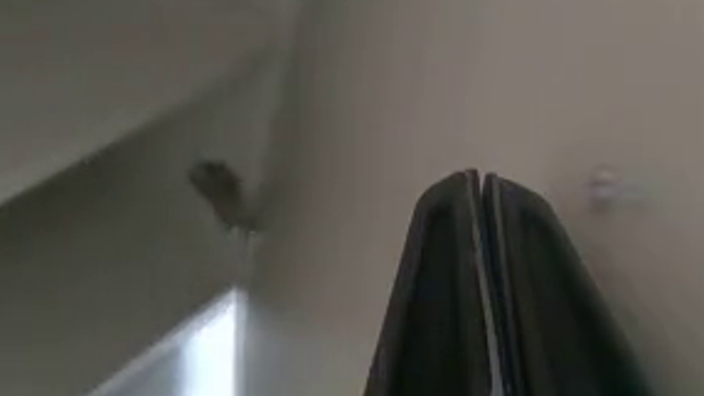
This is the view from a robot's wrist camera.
Could you figure out which of point column 104, row 185 and point column 180, row 52 is farther away? Point column 104, row 185 is farther.
Which has the larger depth value, point column 215, row 375 or point column 109, row 298? Point column 215, row 375 sits farther back.
Can you see whether point column 72, row 227 or point column 131, row 67 is farther from the camera? Point column 72, row 227, by depth.
Looking at this photo, what's the depth of point column 8, row 70? Round it. Depth: 47 centimeters.
